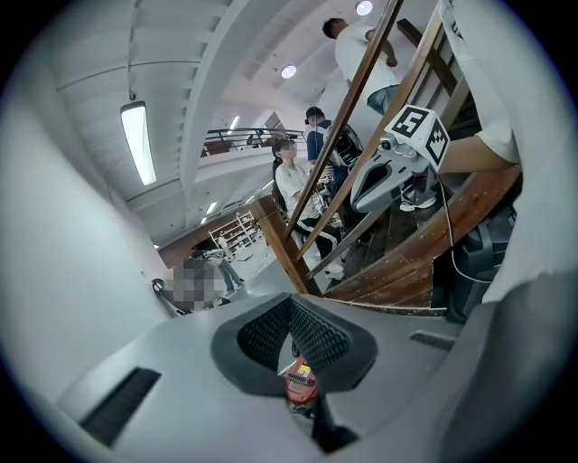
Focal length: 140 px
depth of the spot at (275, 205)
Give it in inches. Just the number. 44.5
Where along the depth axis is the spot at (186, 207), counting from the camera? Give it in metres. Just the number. 3.465
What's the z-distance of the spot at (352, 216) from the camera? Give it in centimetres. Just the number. 148.5
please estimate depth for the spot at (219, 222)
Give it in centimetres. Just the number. 634.4
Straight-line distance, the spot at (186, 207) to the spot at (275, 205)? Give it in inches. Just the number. 149.2
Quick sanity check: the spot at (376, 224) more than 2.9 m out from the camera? No
